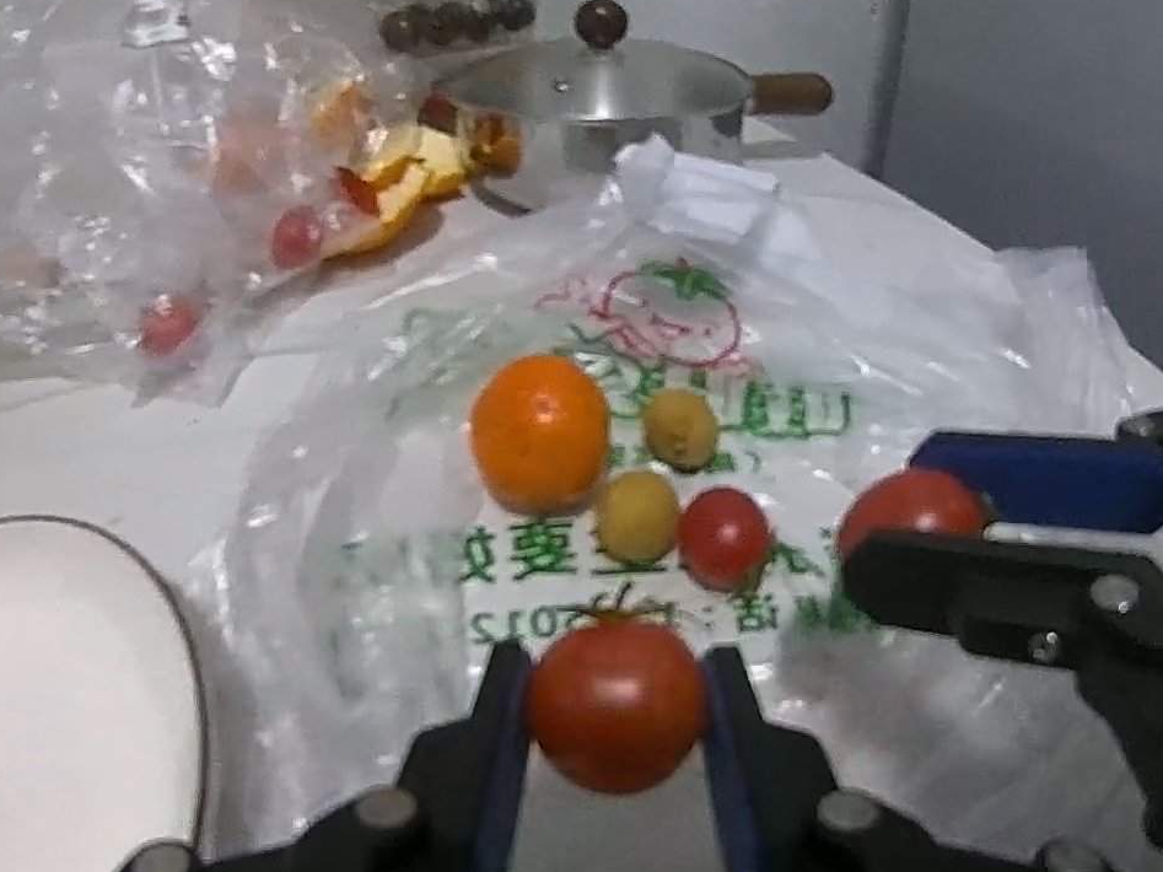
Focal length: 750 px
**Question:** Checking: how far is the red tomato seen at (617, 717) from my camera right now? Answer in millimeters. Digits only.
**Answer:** 105

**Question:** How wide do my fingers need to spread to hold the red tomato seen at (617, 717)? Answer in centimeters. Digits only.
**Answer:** 2.7

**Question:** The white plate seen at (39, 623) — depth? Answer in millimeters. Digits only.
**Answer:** 178

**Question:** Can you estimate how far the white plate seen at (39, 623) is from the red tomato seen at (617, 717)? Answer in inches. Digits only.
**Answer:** 7.5

